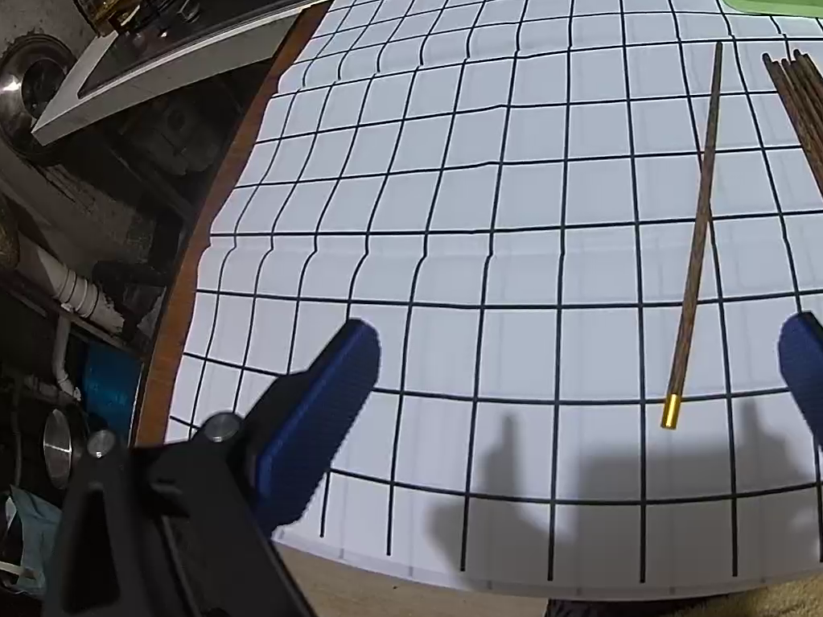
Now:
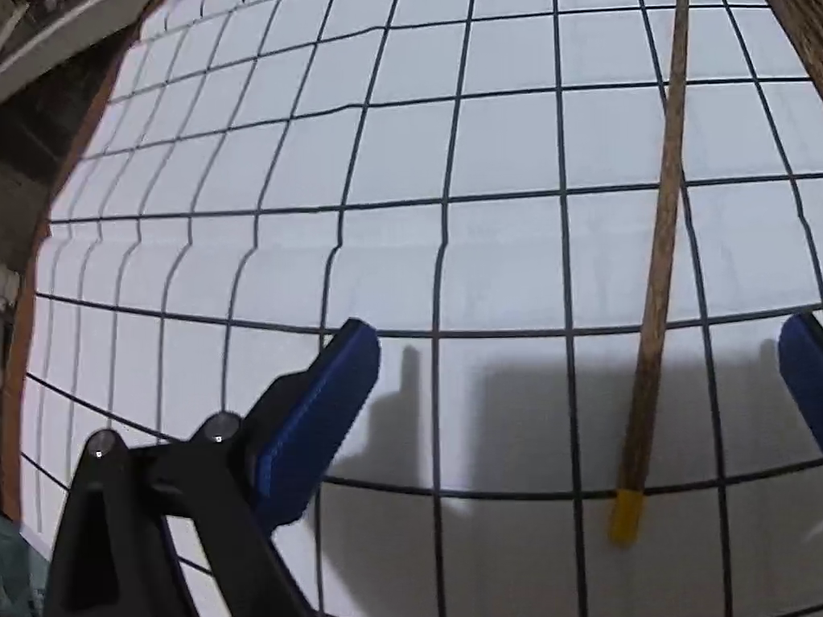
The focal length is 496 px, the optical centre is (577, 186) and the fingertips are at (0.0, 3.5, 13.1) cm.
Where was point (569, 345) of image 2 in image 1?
[640, 312]
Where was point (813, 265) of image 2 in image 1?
[791, 269]
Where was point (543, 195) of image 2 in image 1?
[623, 225]
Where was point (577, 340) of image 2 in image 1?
[644, 310]
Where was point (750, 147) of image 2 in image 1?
[755, 193]
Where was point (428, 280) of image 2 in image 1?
[547, 276]
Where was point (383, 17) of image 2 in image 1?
[504, 97]
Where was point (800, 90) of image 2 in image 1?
[793, 154]
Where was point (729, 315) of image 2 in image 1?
[736, 297]
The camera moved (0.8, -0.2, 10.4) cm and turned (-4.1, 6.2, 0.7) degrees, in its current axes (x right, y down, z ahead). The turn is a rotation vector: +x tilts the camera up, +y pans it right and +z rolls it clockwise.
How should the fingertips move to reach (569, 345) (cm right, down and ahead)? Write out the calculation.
In image 1: (640, 312)
Lens distortion: small
Corrected for the turn = (640, 312) rotated by (4.1, -6.2, -0.7) degrees = (587, 274)
Parallax in y = 274 - 345 = -71 px
Pixels from centre = 274 - 186 = 88 px
Depth = (focal length · move down - pixels from centre · move ahead) / parallax = (496 · (-0.2) - 88 · 10.4) / (-71) = (-99.2 - 915.2) / (-71) = -1014.4 / (-71) = 14.3 cm
Right of the camera ≈ -0.3 cm
Down from the camera ≈ 4.7 cm
From the fingertips = (right, down, depth) - fingertips = (-0.3, 4.7, 14.3) - (0.0, 3.5, 13.1) = (-0.3, 1.2, 1.2) cm
Between the fingers? maybe
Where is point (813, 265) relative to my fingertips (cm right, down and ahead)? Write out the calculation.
In image 1: (791, 269)
Lens distortion: significant, but it mostly cancels in the depth
Corrected for the turn = (791, 269) rotated by (4.1, -6.2, -0.7) degrees = (729, 228)
Parallax in x = 729 - 813 = -84 px
Pixels from centre = 729 - 577 = 152 px
Depth = (focal length · move right - pixels from centre · move ahead) / parallax = (496 · 0.8 - 152 · 10.4) / (-84) = (396.8 - 1580.8) / (-84) = -1184 / (-84) = 14.1 cm
Right of the camera ≈ 7.4 cm
Down from the camera ≈ 2.4 cm
From the fingertips = (right, down, depth) - fingertips = (7.4, 2.4, 14.1) - (0.0, 3.5, 13.1) = (7.4, -1.1, 1.0) cm
Between the fingers? no
